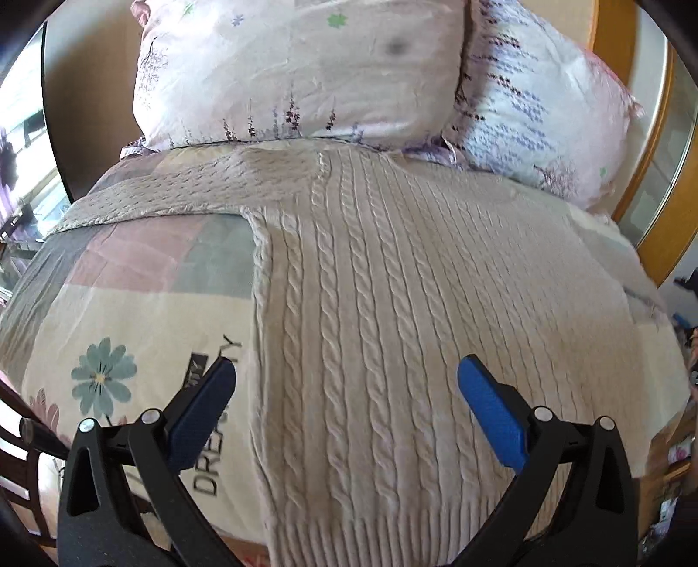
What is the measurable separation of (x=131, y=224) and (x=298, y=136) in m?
0.26

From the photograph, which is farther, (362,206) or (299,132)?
(299,132)

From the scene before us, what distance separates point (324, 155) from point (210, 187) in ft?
0.50

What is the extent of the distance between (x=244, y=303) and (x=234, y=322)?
1.7 cm

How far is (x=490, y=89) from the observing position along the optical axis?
0.28 metres

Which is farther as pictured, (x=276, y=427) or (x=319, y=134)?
(x=319, y=134)

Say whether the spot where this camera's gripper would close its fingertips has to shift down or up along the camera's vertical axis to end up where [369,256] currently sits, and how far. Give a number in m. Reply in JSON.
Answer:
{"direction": "up", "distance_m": 0.060}

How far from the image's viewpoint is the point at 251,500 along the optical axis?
100 mm

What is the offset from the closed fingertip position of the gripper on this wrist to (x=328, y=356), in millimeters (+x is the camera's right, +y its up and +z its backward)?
(-13, -7, -27)

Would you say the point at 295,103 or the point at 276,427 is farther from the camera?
the point at 295,103

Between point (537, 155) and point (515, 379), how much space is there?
0.39 meters

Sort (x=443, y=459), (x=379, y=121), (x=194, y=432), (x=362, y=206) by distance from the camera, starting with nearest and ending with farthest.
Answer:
(x=194, y=432) → (x=443, y=459) → (x=362, y=206) → (x=379, y=121)

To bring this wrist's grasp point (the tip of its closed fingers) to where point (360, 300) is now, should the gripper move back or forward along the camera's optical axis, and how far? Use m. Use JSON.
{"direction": "forward", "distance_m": 0.057}

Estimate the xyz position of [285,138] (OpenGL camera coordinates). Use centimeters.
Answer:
(-9.7, 22.5, -35.4)

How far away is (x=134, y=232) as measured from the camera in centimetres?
21.6

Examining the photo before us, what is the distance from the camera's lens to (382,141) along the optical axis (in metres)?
0.36

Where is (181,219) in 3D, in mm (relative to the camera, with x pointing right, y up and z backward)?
(-173, 70, -231)

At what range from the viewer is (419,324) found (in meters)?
0.18

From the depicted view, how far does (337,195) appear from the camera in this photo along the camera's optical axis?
266mm

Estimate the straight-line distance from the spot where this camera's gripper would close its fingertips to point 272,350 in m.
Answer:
0.05

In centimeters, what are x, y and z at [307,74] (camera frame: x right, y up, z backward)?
(-5.6, 28.4, -27.3)

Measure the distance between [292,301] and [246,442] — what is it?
96 millimetres

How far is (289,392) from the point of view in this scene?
140mm

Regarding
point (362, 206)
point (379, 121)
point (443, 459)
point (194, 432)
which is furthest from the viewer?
point (379, 121)

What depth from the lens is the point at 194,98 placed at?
0.897 ft

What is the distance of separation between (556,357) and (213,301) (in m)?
0.28

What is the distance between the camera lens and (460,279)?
0.713 feet
